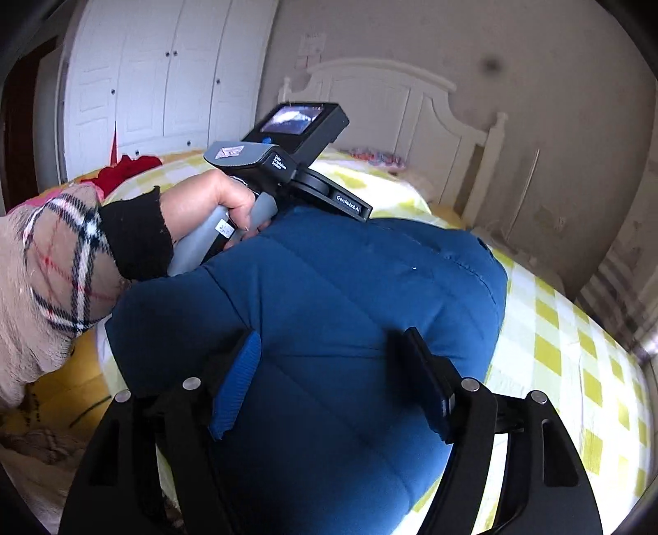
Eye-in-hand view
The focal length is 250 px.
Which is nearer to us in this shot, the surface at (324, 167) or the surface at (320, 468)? the surface at (320, 468)
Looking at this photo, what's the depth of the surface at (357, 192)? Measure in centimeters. about 47.7 centimetres
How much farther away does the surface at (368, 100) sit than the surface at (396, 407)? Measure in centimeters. about 109.6 centimetres
